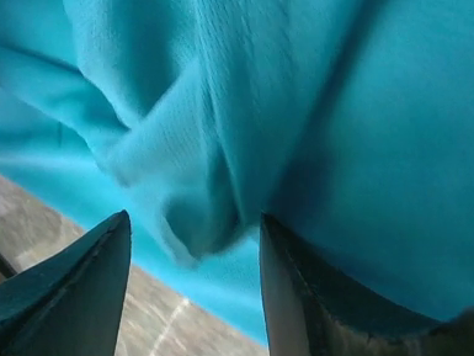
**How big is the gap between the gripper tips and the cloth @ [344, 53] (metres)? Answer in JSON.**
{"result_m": 0.071}

